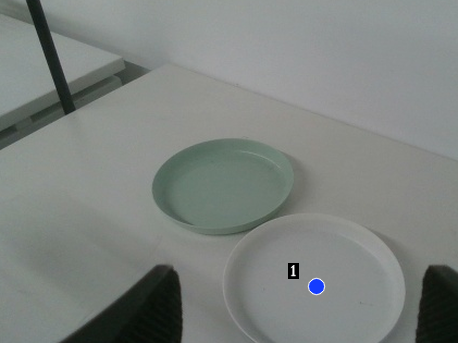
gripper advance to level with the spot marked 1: 344 millimeters
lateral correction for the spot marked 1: right
